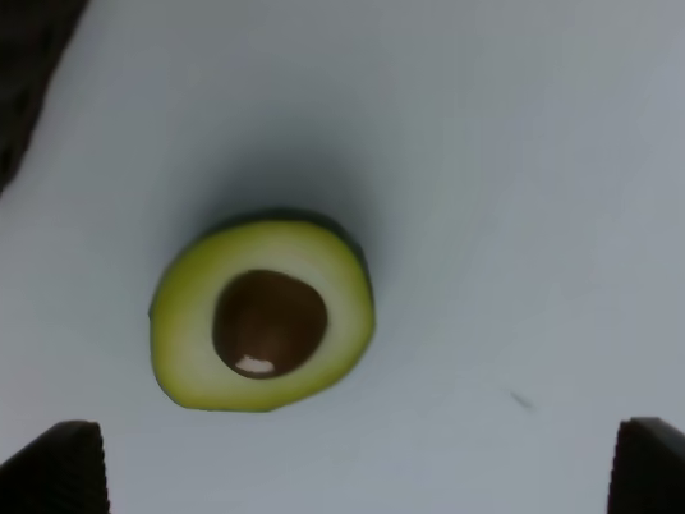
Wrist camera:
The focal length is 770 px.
Input: depth of the spot at x=662, y=241
In centimeters, please. No need to be exact.
Output: 26 cm
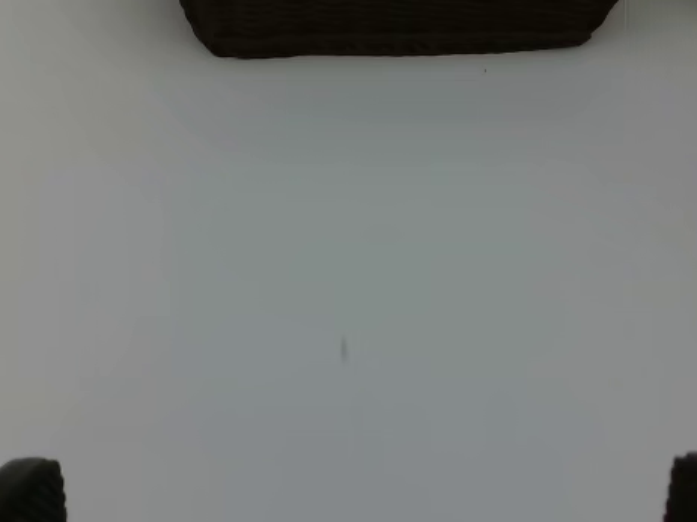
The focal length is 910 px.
Input: depth of the spot at x=216, y=382
In centimeters, please. No need to be exact.
Output: 41 cm
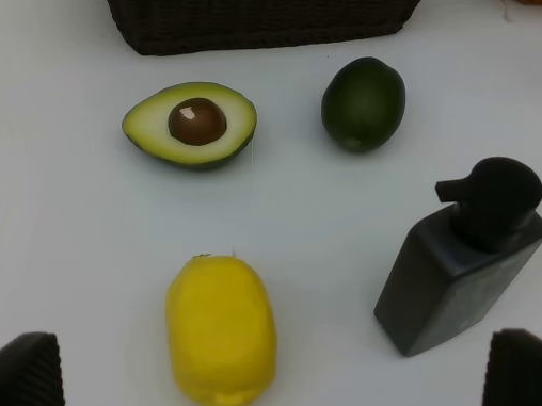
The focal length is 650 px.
Input: depth of the spot at x=186, y=294
In centimeters, please. No need to be exact.
Output: 35 cm
